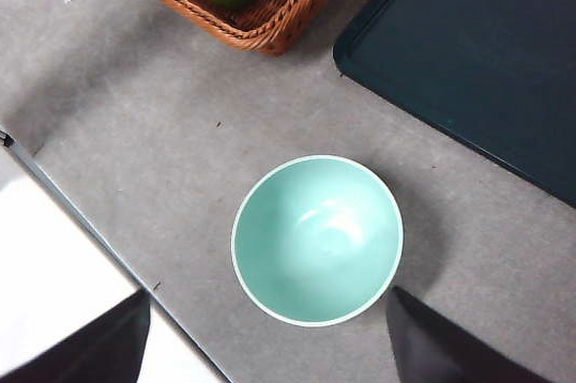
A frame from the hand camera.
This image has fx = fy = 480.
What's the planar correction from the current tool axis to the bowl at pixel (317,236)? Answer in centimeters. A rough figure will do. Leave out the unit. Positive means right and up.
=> 4, -10
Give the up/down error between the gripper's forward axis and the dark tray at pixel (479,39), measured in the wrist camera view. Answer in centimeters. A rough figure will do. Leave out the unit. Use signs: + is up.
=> 4
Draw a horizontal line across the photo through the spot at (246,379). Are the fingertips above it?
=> yes
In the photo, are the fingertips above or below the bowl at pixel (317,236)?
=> below
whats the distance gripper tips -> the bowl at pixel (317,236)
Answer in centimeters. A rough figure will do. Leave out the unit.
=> 26
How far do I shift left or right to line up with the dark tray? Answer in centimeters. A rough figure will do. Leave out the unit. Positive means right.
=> 17
